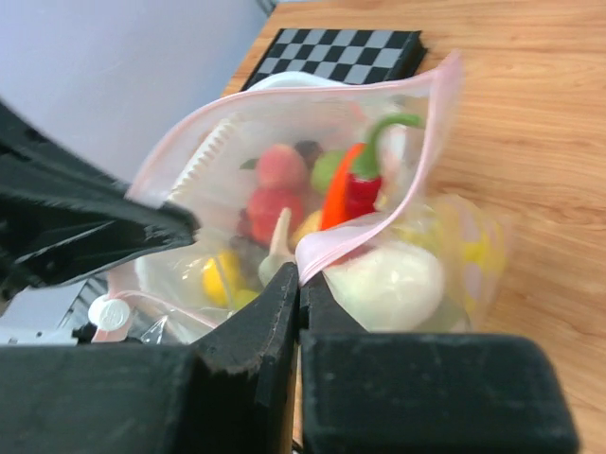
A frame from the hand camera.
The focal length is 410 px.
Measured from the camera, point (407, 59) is 60.0 centimeters away.
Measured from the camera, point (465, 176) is 50.5 centimeters away.
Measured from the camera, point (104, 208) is 18.2 centimeters away.
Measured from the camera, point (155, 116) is 83.9 centimeters away.
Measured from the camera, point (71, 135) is 73.7 centimeters away.
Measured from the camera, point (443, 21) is 63.5 centimeters away.
